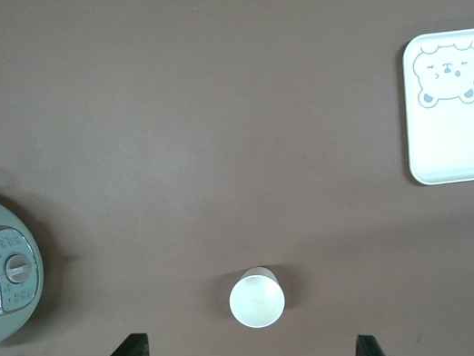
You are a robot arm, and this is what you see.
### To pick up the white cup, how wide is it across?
0.078 m

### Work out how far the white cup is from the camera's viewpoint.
0.491 m

